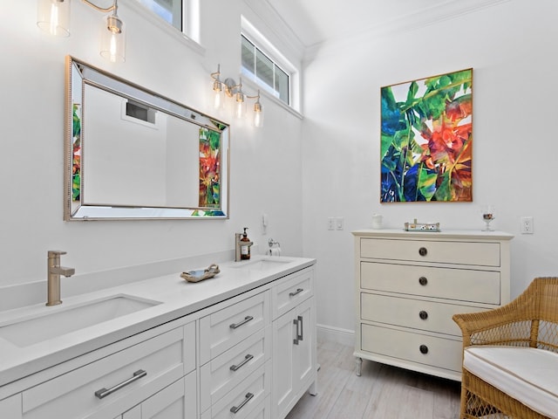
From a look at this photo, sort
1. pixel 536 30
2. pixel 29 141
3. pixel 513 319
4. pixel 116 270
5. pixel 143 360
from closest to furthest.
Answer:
1. pixel 143 360
2. pixel 29 141
3. pixel 116 270
4. pixel 513 319
5. pixel 536 30

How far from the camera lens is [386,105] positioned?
104 inches

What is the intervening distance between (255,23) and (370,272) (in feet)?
6.93

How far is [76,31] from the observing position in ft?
3.94

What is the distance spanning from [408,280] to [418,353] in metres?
0.50

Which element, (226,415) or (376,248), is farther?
(376,248)

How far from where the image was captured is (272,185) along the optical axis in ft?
8.29

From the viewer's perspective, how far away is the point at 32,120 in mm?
1068

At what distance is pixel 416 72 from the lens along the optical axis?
2547 millimetres

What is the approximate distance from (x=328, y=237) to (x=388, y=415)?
148 centimetres

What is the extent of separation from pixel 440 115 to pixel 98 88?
2.37 m

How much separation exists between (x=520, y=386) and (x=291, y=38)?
2921 mm

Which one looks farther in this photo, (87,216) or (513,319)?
(513,319)

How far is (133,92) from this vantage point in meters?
1.41

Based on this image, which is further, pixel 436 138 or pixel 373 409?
pixel 436 138

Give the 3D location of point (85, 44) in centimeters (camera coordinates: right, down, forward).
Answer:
(-79, -67, 123)

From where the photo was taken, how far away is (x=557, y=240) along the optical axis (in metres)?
2.07

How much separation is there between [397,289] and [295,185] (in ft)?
4.27

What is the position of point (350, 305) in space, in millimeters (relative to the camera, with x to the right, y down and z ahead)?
(666, 891, 2789)

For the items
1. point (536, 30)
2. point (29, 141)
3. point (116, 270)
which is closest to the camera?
point (29, 141)

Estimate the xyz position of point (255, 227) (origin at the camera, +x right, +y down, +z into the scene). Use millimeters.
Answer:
(-175, 135, 2281)

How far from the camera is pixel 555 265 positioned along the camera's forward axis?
207 centimetres

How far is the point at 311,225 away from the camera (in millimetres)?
3000
